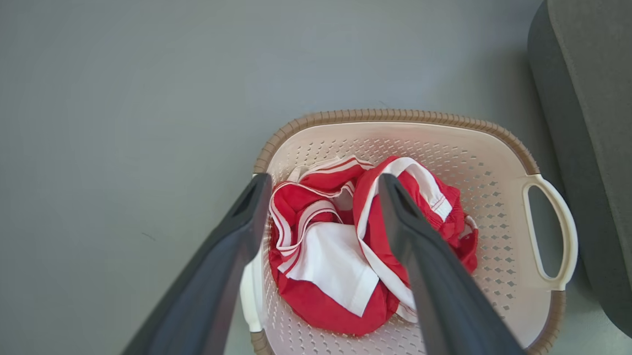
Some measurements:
Distance of the laundry basket at 404,114 from the lens?
about 25.8 centimeters
How far is pixel 155,291 from where the picture was taken?
about 30.3 centimeters
Checking: how far is pixel 32,347 from my camera right now?
about 26.4 centimeters
Which lies at a shorter distance from the camera: pixel 60,121 or pixel 374,125?
pixel 374,125
Pixel 330,171 further away than pixel 262,49? (Y/N)
N
Roughly how far is pixel 32,347 from the laundry basket at 404,114 in the actual scene?
about 44.9 centimeters
What's the distance to pixel 76,129 from the camera position?
about 31.8 centimeters
Now find how far pixel 155,291 is from pixel 330,171.
about 23.8 centimeters
